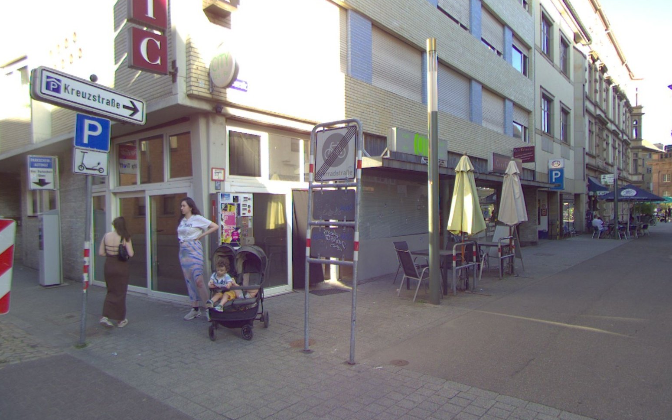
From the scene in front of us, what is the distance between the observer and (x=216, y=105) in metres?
6.79

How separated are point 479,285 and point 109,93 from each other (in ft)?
24.1

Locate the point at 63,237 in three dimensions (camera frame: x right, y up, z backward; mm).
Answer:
(-6703, -657, -10344)

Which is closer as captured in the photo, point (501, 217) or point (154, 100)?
point (154, 100)

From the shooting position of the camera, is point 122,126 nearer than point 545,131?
Yes

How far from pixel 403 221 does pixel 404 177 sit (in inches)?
43.3

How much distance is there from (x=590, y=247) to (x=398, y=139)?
11.8 meters

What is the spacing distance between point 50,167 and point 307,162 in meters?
7.67

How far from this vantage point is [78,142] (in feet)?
17.4

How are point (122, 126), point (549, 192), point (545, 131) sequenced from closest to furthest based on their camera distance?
point (122, 126) < point (545, 131) < point (549, 192)

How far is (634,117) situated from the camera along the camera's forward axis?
4908cm

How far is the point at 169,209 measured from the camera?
7586 millimetres

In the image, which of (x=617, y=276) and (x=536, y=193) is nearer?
(x=617, y=276)

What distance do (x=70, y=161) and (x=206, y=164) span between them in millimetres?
1971

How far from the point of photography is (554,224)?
23707 mm

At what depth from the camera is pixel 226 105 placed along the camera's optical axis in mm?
6880

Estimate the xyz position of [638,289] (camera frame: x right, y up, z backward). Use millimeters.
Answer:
(5826, -1481, -8334)

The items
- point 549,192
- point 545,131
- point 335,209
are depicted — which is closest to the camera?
point 335,209

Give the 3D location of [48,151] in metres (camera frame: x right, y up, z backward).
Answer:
(-6.63, 1.28, -9.70)

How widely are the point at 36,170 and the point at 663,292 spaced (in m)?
13.2

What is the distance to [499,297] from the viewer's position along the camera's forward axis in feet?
24.8

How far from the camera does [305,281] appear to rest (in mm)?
8661

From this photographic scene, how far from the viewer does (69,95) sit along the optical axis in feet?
17.0
